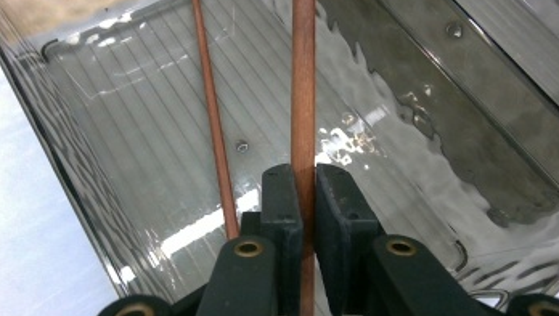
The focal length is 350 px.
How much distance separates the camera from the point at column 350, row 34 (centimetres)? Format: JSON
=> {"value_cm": 19.1}
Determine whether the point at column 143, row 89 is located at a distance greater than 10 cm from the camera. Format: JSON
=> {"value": true}
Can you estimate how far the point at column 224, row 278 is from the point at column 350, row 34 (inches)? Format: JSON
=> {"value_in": 6.5}
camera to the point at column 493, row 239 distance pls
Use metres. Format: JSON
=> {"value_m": 0.176}
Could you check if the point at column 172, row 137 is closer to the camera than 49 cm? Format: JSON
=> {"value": true}
